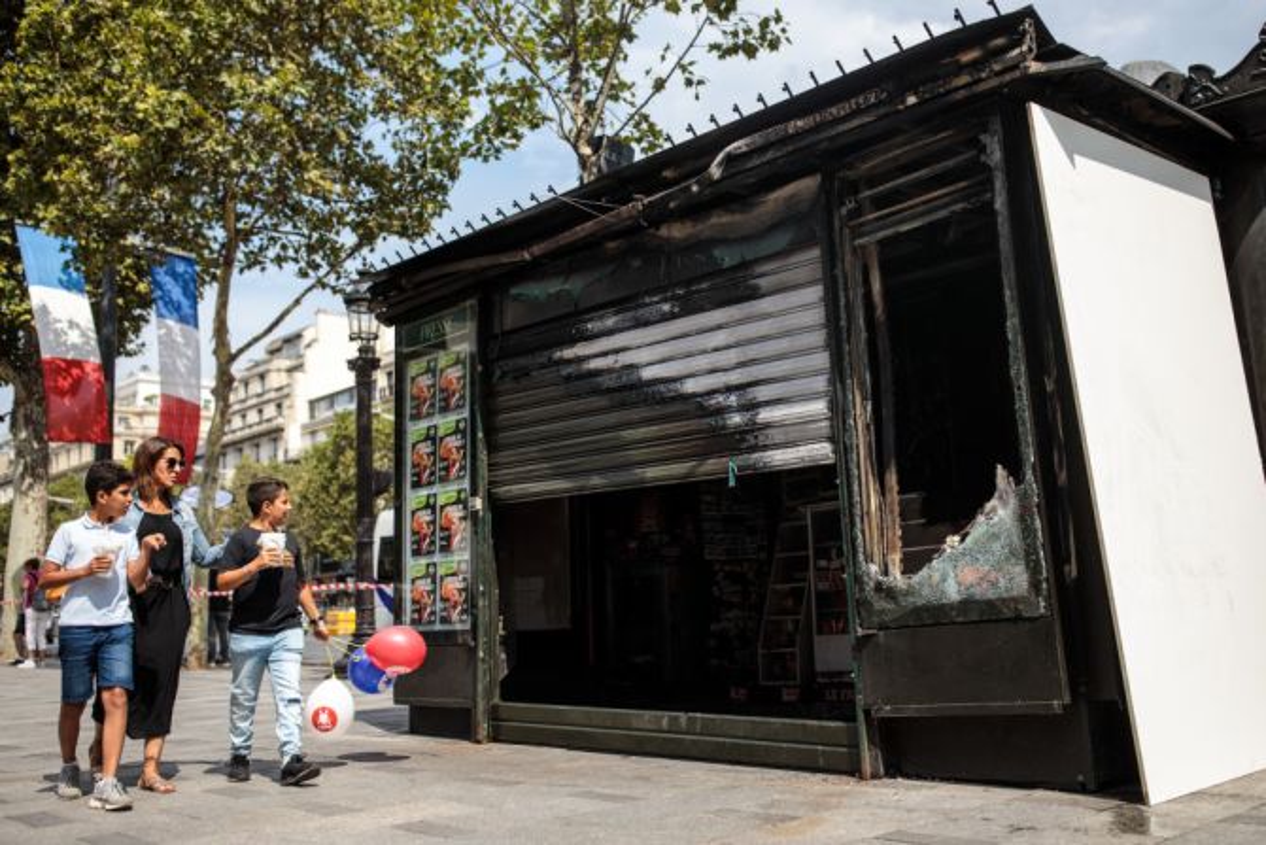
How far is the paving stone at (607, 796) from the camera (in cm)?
595.1
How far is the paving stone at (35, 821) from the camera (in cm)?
570.7
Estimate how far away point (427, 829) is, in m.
5.20
